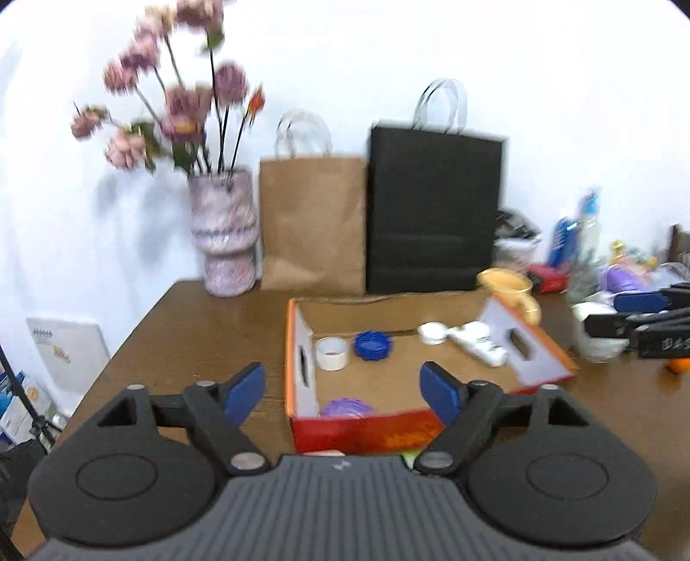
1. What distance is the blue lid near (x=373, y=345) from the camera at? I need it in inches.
17.4
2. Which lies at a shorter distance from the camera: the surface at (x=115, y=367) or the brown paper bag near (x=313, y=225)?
surface at (x=115, y=367)
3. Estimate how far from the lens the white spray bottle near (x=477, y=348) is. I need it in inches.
17.2
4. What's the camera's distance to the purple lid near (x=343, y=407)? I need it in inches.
12.9
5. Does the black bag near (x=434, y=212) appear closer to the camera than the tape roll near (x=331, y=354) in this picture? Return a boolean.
false
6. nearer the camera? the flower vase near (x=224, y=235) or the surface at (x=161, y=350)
surface at (x=161, y=350)
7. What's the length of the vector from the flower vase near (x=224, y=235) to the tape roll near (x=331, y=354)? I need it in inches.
11.8
